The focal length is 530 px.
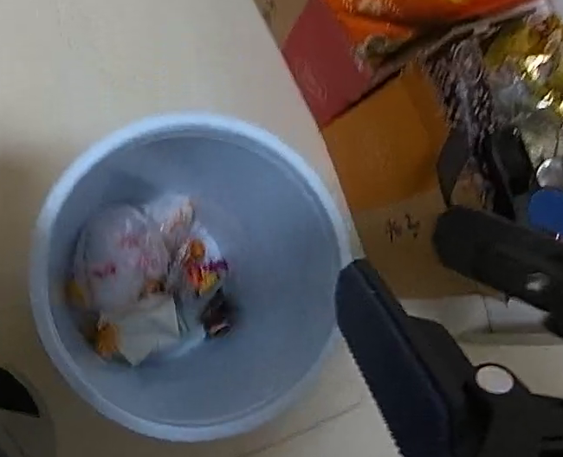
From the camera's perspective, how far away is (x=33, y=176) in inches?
23.22

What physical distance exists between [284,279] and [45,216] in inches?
10.12

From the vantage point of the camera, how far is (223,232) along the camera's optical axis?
60.3cm

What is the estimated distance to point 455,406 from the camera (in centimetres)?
8.0

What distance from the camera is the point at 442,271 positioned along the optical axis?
0.62 m

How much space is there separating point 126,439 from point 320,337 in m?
0.31

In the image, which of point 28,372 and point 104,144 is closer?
point 104,144

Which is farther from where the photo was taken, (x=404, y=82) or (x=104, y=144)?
(x=404, y=82)

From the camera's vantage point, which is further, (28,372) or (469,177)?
(28,372)

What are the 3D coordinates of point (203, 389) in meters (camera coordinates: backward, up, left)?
(-0.470, -0.148, 0.064)

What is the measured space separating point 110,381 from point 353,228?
1.392ft

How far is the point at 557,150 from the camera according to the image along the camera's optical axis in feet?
1.77

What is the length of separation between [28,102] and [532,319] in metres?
0.77

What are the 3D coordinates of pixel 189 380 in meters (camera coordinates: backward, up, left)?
(-0.500, -0.149, 0.082)

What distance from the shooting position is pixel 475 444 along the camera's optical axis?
0.245 feet

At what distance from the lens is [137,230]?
1.843ft

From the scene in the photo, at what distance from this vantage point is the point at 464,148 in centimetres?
48.5

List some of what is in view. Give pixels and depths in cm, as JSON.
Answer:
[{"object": "round pale-blue plastic bin", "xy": [190, 406], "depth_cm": 42.1}]
